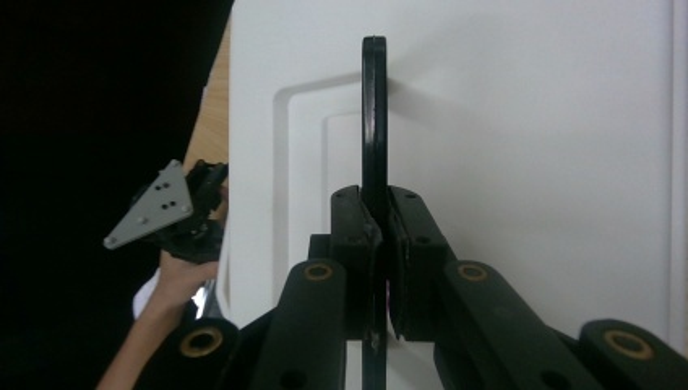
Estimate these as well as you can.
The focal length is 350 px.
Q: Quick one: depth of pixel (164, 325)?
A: 0.402 meters
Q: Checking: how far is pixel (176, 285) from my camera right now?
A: 0.377 meters
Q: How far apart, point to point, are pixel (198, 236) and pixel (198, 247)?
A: 0.011 meters
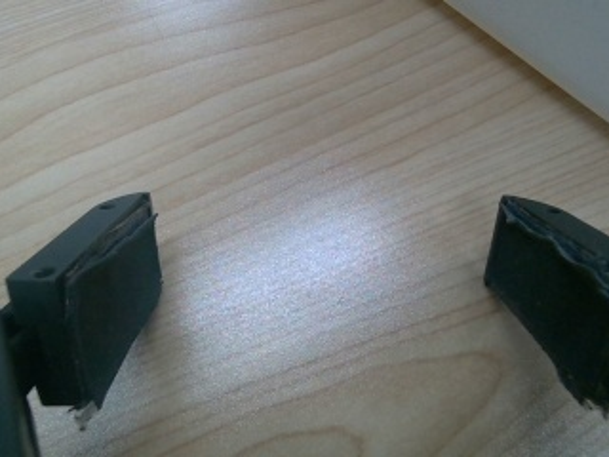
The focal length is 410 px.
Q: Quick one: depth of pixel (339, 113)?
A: 0.148 meters
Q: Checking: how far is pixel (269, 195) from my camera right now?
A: 0.134 meters
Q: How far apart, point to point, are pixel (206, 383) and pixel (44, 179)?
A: 0.086 meters
